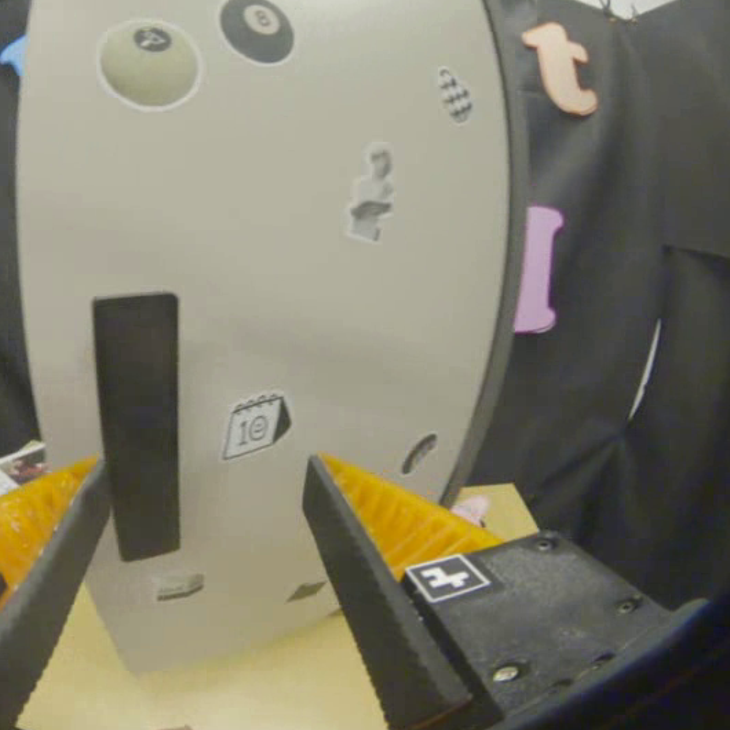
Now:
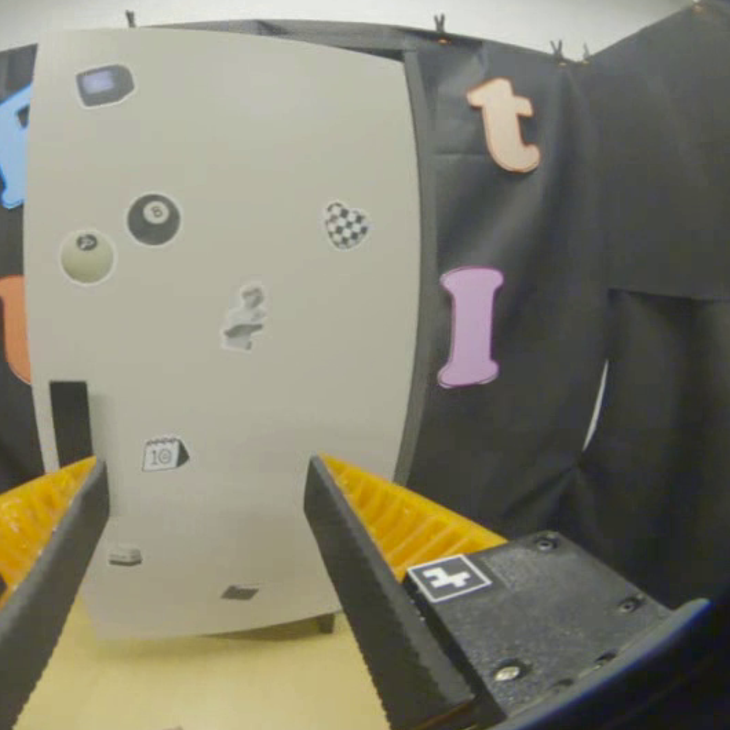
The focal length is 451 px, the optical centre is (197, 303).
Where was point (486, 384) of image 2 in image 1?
[543, 334]
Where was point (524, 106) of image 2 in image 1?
[578, 52]
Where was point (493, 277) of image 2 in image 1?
[555, 218]
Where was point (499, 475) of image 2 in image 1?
[544, 438]
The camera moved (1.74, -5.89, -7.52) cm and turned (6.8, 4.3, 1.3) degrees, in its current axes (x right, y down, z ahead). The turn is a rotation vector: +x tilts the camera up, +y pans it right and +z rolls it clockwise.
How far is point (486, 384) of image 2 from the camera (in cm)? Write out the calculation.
Match in image 1: (543, 334)
Lens distortion: too large to triangulate
Depth ≈ 96.6 cm
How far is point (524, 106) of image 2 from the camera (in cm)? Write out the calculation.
Match in image 1: (578, 52)
Lens distortion: too large to triangulate
Depth ≈ 83.8 cm
